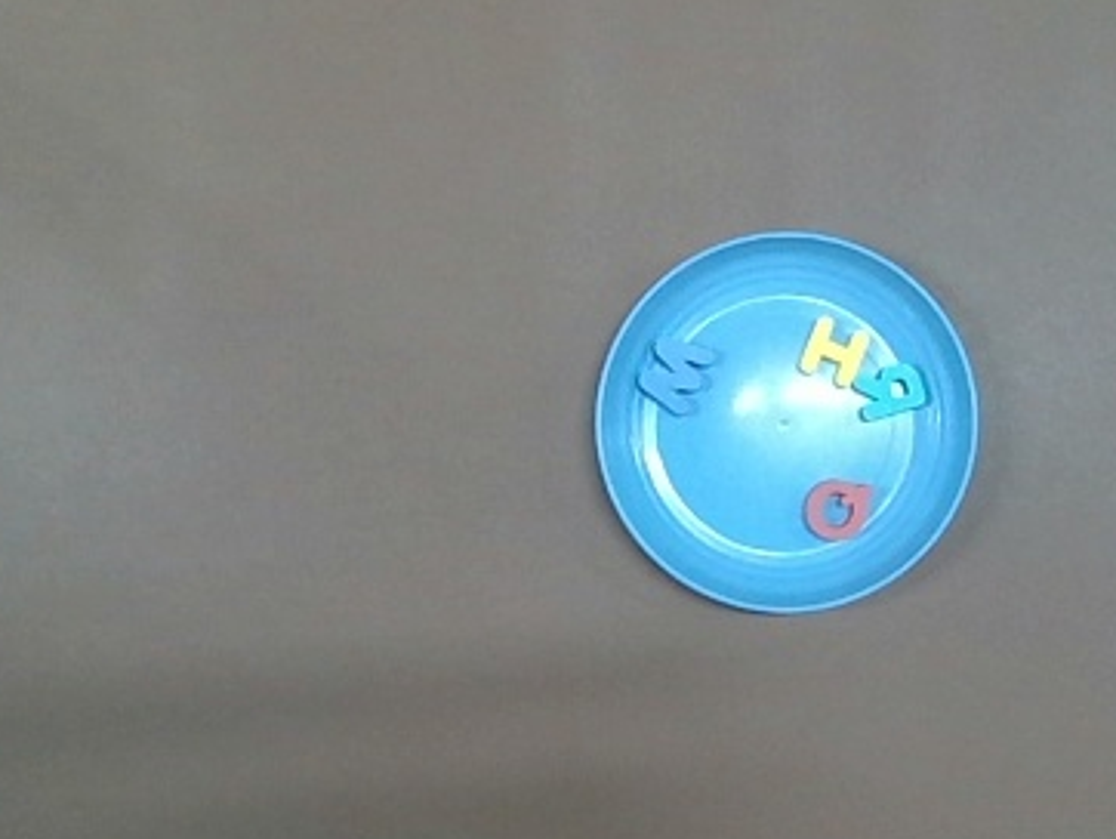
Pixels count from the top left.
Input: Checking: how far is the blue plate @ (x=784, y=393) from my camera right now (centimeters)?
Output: 64.0
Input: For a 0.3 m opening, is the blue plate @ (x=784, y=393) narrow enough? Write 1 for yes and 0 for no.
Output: 1
